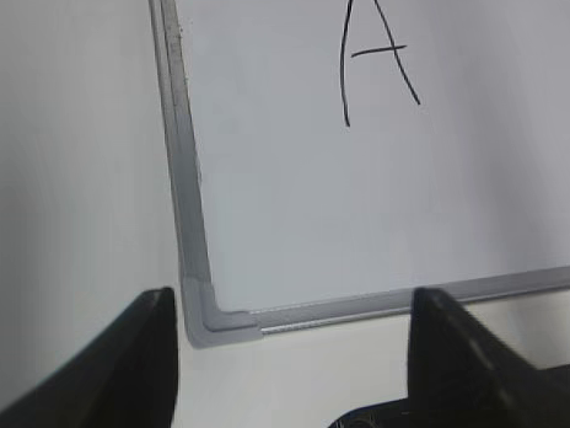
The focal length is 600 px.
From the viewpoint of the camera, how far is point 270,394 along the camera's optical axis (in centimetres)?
35.5

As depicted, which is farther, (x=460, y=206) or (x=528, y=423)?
(x=460, y=206)

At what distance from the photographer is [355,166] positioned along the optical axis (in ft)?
1.264

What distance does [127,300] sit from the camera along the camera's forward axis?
358 millimetres

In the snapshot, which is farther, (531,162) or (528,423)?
(531,162)

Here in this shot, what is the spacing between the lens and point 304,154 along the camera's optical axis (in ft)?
1.249

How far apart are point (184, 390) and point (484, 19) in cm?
31.9

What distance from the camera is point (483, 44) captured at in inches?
16.57

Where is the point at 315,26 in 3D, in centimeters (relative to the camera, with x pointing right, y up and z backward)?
(2.0, 12.6, -39.8)

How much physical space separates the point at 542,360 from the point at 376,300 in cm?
11.3

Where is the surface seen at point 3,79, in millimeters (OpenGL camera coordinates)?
(-175, 84, -369)

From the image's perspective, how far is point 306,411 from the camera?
358 millimetres

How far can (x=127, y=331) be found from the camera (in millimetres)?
98

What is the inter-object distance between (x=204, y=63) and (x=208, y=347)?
0.175 metres

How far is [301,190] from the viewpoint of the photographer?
37.6cm

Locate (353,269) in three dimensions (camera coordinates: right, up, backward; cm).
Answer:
(4.2, -3.4, -37.3)

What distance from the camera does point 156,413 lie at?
0.106 metres

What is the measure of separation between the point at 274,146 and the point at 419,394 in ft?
0.910

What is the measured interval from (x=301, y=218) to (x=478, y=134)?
137 millimetres

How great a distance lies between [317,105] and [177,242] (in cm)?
12.5

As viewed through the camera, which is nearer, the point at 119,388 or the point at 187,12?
the point at 119,388
